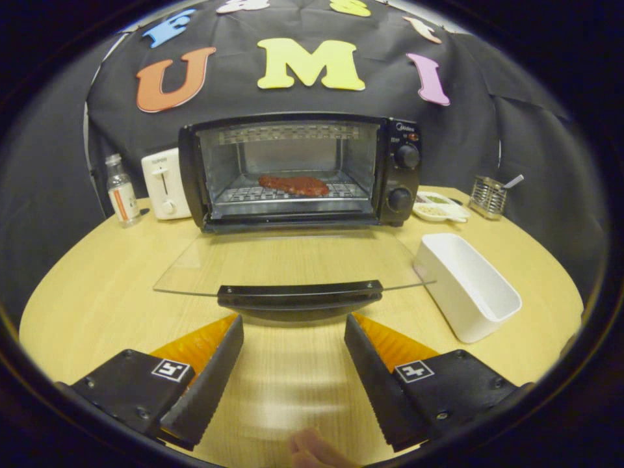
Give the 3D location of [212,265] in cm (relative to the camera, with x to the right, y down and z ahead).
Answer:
(-12.5, 4.6, 24.1)

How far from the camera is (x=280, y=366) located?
130mm

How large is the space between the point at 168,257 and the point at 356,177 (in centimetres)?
35.6

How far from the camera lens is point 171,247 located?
0.910ft

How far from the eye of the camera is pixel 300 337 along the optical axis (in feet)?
0.520

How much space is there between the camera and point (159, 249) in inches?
10.62

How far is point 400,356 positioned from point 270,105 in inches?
27.32

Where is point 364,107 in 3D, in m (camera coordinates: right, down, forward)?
(0.179, -0.471, 0.545)

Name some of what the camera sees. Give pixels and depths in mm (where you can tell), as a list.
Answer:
- door handle (299, 296): 145 mm
- worktop (90, 292)

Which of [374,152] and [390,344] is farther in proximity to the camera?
[374,152]

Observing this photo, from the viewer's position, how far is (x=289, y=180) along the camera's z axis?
1.130 ft

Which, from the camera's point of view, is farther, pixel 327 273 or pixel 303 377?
pixel 327 273

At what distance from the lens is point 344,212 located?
306 millimetres

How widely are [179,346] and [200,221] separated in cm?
23.7

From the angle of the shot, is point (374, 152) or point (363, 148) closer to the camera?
point (374, 152)

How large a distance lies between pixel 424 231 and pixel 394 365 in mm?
316

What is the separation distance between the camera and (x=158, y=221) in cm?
36.4

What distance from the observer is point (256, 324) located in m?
0.167
